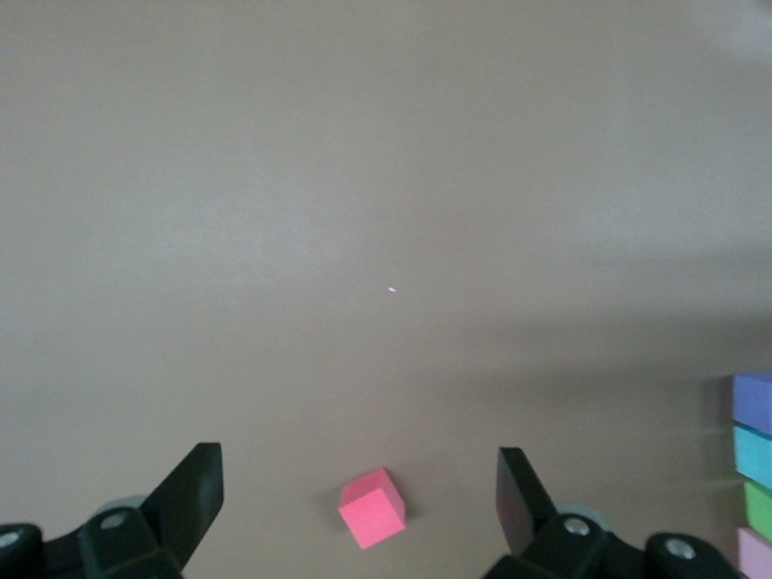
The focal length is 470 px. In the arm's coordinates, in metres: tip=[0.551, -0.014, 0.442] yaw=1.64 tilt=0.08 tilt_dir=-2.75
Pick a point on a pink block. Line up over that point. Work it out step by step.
Pink block: at (370, 509)
Spot straight below the gripper: (391, 336)
Gap right in the image ≈ -0.026 m
Gap up in the image ≈ -0.204 m
Image right, in the arm's axes = (cos(yaw), sin(yaw)) = (cos(1.64), sin(1.64)) = (-0.069, 0.998)
Image up, in the arm's axes = (-sin(yaw), cos(yaw)) = (-0.998, -0.069)
Move = gap right × image right + gap up × image up = -0.026 × (-0.069, 0.998) + (-0.204) × (-0.998, -0.069) = (0.205, -0.012) m
Target = tip + move = (0.551, -0.014) + (0.205, -0.012) = (0.756, -0.026) m
Distance to move = √(0.205² + (-0.012)²) = 0.205 m
Lined up to begin with (within 0.02 m)? 0.205 ≥ 0.02, so no
